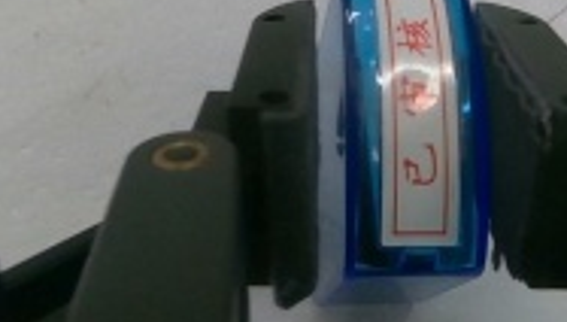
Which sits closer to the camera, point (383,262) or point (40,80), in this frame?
Point (383,262)
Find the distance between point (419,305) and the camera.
13.5 cm
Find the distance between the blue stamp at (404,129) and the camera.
8.3 cm
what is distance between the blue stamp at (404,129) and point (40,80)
9.3 cm
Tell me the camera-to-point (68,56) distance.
14.8 cm
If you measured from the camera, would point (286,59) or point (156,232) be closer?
Point (156,232)
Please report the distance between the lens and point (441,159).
8.4 cm
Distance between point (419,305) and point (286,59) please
6.7 cm
